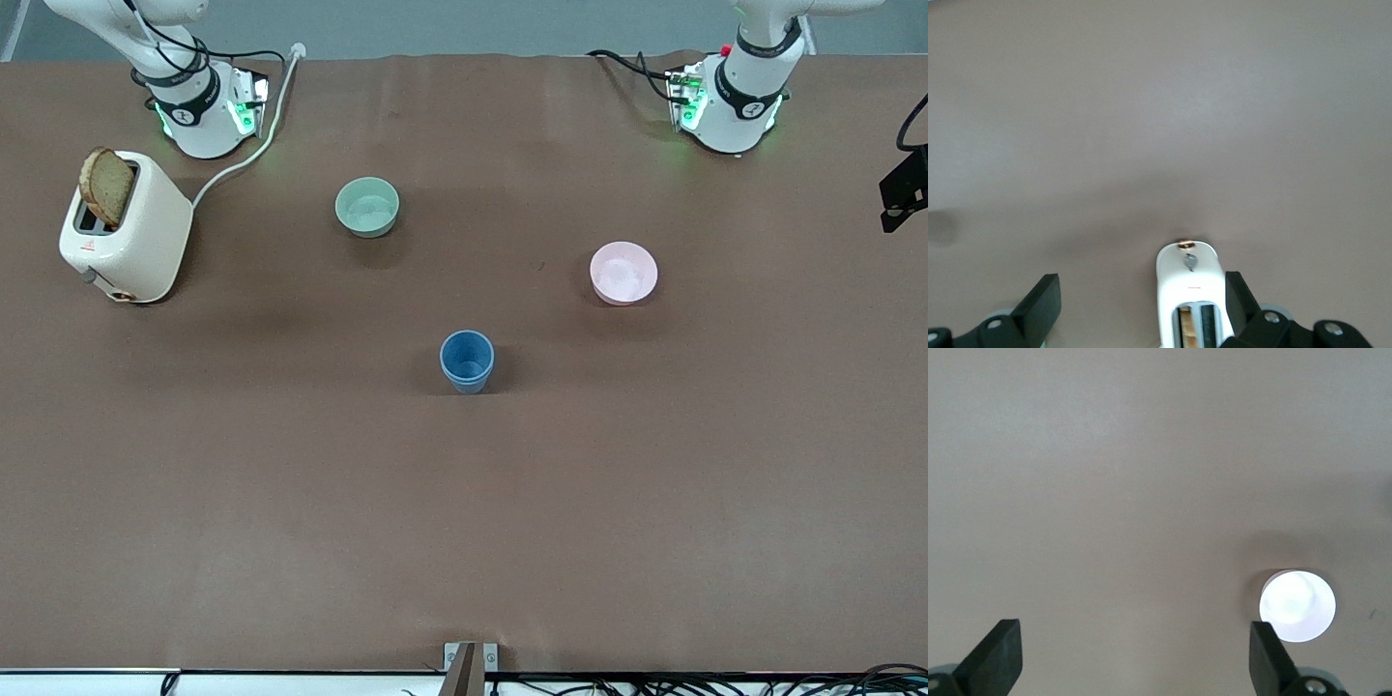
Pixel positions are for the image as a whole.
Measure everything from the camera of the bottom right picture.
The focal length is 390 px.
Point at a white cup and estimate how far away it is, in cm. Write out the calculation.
Pixel: (1297, 607)
Opposite edges: (1270, 577), (1324, 631)
Apparent span = √((1324 - 1270)² + (631 - 577)²) = 76 px
True span ≈ 12.3 cm
Depth = focal length × true span / apparent span = 390 × 12.3 / 76 = 63.1 cm
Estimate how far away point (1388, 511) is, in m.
0.62
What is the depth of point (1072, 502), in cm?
65.3
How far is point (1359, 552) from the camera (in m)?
0.63
